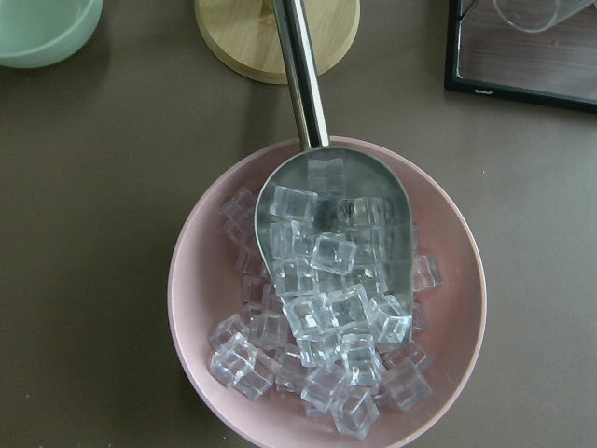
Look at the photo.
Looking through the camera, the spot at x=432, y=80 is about 40.3 cm away.
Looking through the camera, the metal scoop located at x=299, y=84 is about 25.9 cm away.
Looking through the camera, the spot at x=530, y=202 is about 39.2 cm away.
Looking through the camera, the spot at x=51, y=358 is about 33.8 cm away.
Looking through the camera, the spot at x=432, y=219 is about 30.6 cm away.
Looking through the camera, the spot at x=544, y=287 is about 38.0 cm away.
